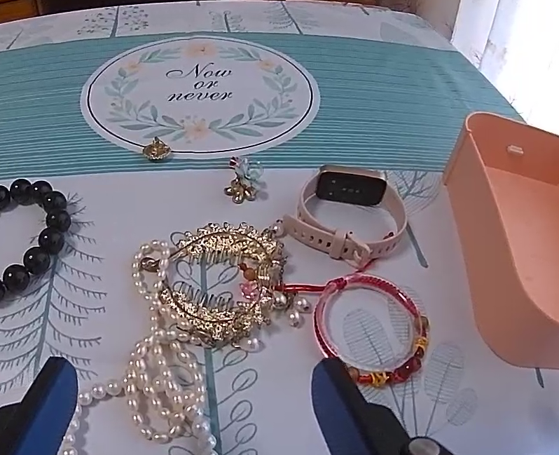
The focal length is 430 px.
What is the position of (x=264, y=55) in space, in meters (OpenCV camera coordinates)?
(-0.010, -0.170, 0.403)

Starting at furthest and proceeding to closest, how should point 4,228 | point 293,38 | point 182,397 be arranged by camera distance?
point 293,38 → point 4,228 → point 182,397

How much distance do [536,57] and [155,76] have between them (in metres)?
0.534

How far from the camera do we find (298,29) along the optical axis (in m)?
0.459

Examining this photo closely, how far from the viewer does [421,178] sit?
0.306 m

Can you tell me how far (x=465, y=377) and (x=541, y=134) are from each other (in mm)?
207

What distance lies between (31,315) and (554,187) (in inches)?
16.03

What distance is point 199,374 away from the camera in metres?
0.187

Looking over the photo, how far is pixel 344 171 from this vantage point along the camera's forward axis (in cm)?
26.0

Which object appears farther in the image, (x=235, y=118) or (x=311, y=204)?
(x=235, y=118)

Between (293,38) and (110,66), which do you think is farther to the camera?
(293,38)

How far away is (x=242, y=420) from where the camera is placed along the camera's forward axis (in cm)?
17.8

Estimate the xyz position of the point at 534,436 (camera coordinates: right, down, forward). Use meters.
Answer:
(0.146, 0.108, 0.185)

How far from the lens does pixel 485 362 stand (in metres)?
0.212

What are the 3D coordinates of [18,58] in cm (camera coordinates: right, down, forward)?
(-27.2, -18.9, 37.5)

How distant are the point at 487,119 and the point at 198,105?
0.228 metres

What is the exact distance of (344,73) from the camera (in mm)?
397

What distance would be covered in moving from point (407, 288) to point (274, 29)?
0.342 m

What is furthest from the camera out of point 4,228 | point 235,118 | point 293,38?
point 293,38

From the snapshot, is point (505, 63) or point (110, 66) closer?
point (110, 66)

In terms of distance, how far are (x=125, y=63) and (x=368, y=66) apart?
243 mm

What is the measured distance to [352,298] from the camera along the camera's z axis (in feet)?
0.751

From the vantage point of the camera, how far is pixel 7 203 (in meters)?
0.237
